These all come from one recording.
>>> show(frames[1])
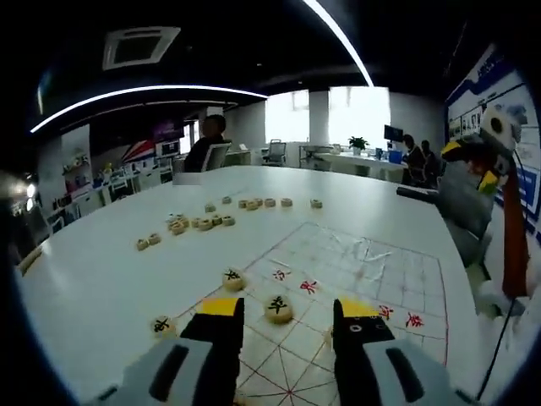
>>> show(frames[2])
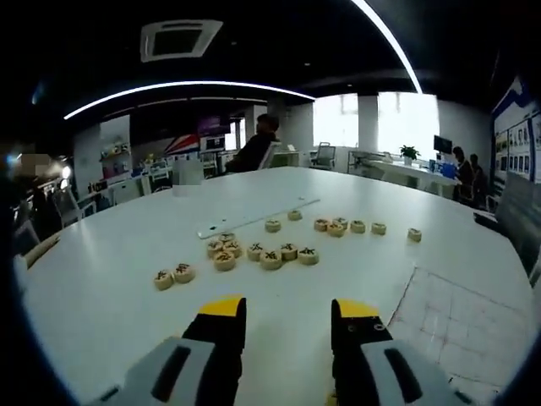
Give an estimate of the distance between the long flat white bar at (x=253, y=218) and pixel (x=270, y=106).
6.32m
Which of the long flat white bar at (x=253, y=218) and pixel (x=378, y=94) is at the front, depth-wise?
the long flat white bar at (x=253, y=218)
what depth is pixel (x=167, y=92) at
2.89m
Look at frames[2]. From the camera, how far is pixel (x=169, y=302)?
0.14m
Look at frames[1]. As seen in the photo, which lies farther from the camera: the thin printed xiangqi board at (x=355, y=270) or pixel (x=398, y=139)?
pixel (x=398, y=139)
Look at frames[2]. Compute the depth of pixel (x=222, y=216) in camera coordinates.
0.36m
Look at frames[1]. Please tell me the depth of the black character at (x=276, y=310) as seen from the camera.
0.14m
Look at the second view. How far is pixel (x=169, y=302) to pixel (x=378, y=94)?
5.37m
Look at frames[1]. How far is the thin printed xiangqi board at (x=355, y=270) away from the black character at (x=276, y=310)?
0.11m
